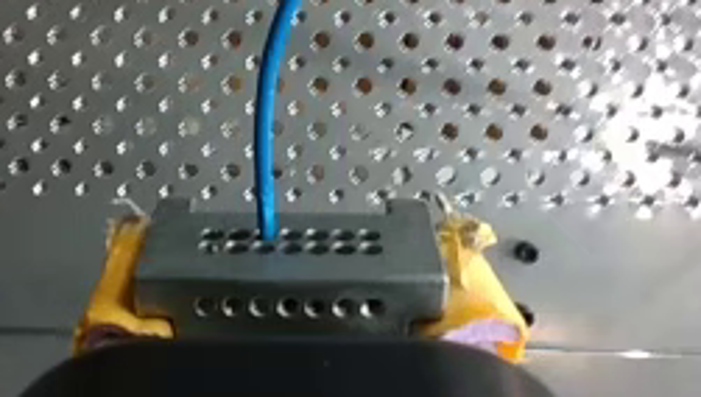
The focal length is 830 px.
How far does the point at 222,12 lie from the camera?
375 millimetres

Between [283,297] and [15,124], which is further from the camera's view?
[15,124]

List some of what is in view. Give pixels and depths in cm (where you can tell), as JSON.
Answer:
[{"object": "blue cable", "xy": [275, 65]}, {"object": "grey connector", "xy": [286, 247], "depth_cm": 12.2}]

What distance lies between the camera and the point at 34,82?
0.38m

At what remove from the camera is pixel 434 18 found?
0.38 metres

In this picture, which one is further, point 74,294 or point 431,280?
point 74,294

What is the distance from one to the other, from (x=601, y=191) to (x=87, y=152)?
238 millimetres

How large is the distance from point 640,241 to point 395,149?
4.77 inches

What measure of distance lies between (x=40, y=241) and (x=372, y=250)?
307 mm

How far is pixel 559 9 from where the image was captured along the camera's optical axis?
0.38 m

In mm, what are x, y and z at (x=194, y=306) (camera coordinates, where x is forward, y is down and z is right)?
(117, 15, -22)

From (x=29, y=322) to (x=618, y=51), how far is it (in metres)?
0.30

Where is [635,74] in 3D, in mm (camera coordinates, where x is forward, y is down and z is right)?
(386, -56, 127)

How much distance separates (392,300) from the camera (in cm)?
11.8

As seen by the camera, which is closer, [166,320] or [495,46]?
[166,320]

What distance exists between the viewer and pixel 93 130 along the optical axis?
382 millimetres

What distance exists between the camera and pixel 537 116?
38.7 cm

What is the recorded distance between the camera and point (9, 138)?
1.252ft
